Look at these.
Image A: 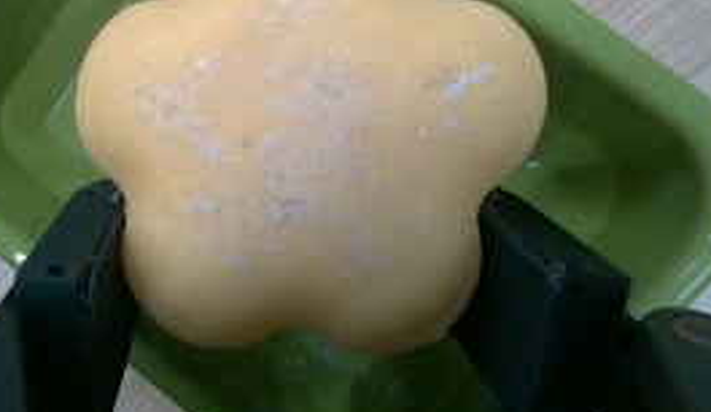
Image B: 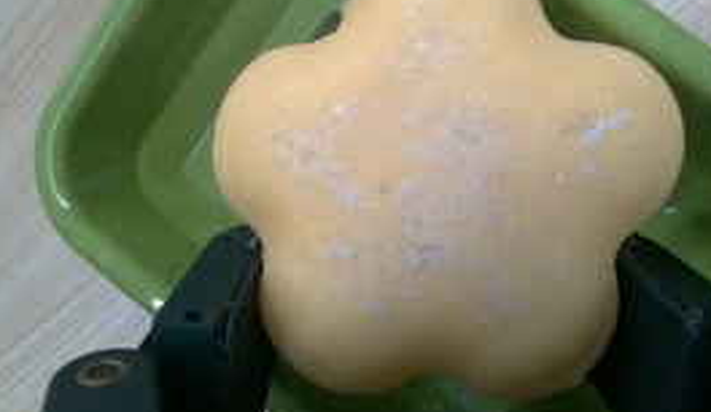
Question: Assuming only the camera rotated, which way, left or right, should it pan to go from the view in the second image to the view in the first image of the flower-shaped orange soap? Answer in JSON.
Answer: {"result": "right"}

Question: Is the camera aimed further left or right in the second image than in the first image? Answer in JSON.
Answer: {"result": "left"}

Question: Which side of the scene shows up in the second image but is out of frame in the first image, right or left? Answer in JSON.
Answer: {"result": "left"}

